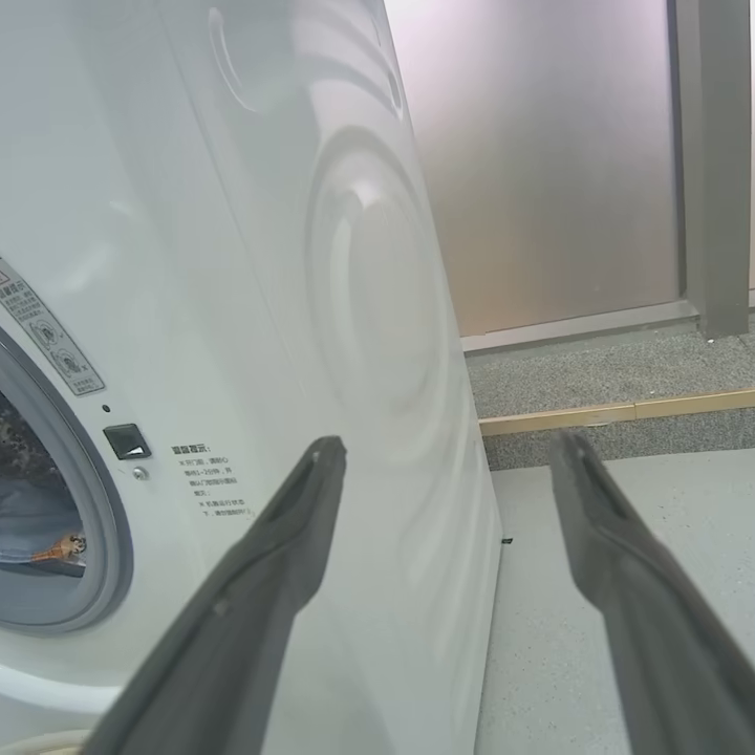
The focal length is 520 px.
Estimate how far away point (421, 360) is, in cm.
52.8
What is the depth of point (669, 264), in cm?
113.1
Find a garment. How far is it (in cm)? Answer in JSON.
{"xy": [16, 522], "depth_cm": 48.9}
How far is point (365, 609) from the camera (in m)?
0.35
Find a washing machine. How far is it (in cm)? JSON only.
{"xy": [113, 284], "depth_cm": 23.7}
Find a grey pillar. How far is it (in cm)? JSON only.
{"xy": [706, 40], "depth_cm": 86.7}
